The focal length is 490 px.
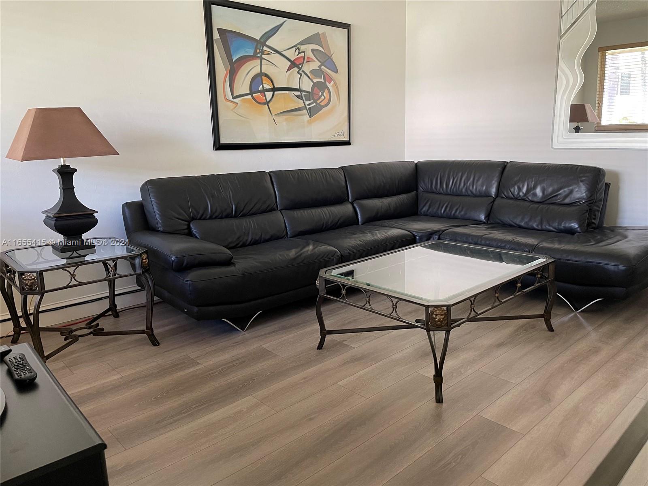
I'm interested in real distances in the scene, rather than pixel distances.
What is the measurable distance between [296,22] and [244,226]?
179 centimetres

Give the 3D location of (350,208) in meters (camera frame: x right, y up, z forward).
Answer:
(0.22, 0.29, 4.05)

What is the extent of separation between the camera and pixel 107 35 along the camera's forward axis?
3.08 metres

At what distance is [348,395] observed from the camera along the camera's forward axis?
214cm

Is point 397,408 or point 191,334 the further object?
point 191,334

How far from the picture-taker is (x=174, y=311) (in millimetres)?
3266

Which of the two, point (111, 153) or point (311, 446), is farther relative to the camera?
point (111, 153)

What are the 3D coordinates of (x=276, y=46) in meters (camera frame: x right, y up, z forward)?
(-0.38, 1.55, 3.86)

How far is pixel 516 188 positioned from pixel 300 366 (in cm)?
247

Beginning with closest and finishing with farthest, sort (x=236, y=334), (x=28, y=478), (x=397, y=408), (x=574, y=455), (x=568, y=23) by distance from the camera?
(x=28, y=478)
(x=574, y=455)
(x=397, y=408)
(x=236, y=334)
(x=568, y=23)

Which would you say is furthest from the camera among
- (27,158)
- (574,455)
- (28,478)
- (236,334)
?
(236,334)

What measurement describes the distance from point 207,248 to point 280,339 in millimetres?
659

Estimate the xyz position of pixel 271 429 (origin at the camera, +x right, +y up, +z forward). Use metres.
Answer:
(-0.20, -0.73, 1.91)

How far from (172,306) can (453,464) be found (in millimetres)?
1933

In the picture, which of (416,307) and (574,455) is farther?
(416,307)

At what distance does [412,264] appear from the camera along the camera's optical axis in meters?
2.75

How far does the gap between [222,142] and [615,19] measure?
3012mm

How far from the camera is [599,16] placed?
11.8 feet

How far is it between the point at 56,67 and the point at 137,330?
1.64 m

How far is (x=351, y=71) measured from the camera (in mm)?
4441

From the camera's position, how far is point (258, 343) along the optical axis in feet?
8.90

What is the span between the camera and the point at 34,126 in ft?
8.05

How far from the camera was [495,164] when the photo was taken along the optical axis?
13.5ft
